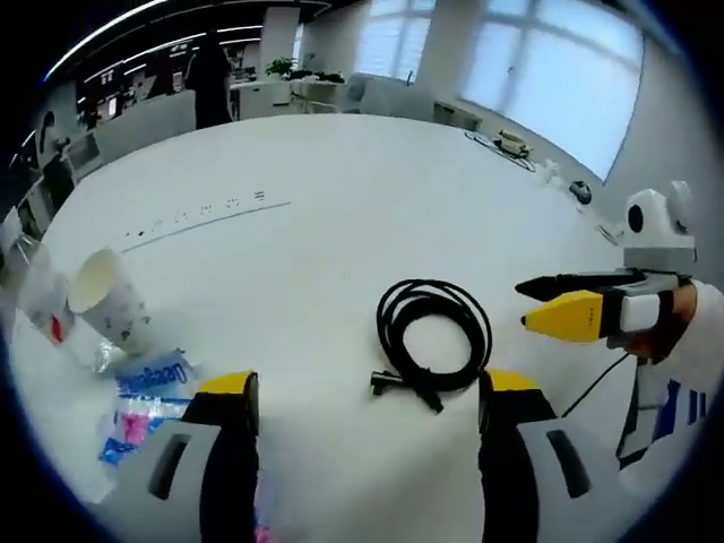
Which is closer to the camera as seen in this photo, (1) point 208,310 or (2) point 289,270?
(1) point 208,310

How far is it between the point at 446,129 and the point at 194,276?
1.152m

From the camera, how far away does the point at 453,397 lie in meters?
0.171

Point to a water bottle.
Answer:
[45,308]

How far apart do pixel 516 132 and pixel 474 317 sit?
2.247 metres

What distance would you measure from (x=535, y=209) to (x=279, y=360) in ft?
2.141

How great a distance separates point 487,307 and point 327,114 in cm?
84.5

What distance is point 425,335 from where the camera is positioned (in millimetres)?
210

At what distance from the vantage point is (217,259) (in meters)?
0.225

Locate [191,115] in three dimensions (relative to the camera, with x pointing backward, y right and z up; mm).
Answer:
(-566, -663, 572)

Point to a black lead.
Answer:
(586, 391)

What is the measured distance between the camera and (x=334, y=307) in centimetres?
21.5

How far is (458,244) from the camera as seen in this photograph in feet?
1.034

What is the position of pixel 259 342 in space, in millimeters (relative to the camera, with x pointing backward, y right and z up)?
(-177, -91, -61)

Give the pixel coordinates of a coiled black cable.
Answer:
(388, 330)

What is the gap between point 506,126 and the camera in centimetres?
165.3

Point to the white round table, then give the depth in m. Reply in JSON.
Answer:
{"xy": [339, 192], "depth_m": 0.352}

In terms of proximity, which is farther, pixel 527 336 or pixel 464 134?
pixel 464 134

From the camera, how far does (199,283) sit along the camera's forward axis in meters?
0.200

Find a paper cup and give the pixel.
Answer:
(104, 296)

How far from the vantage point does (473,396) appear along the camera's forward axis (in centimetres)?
17.3

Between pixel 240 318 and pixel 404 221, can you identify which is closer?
pixel 240 318
